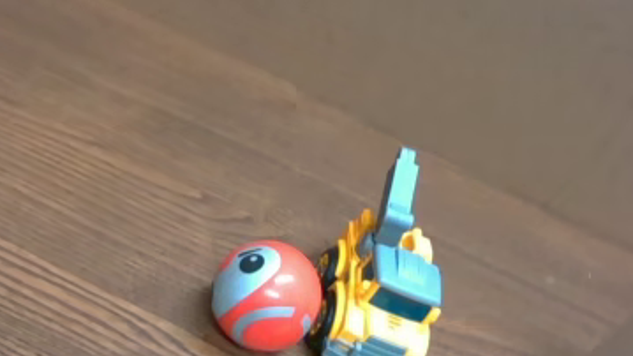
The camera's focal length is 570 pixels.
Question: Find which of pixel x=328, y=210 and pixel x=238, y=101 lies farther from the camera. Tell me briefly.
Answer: Pixel x=238, y=101 is the farther one.

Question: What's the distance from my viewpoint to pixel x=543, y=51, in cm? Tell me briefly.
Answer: Around 56.5 cm.

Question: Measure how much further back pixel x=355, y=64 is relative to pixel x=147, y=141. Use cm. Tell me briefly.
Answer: by 17.7 cm

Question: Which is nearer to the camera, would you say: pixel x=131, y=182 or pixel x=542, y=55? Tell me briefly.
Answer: Pixel x=131, y=182, I think.

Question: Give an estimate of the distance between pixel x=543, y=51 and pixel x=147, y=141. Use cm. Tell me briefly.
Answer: Roughly 37.5 cm.

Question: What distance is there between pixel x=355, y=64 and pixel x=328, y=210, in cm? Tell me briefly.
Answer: ~20.1 cm

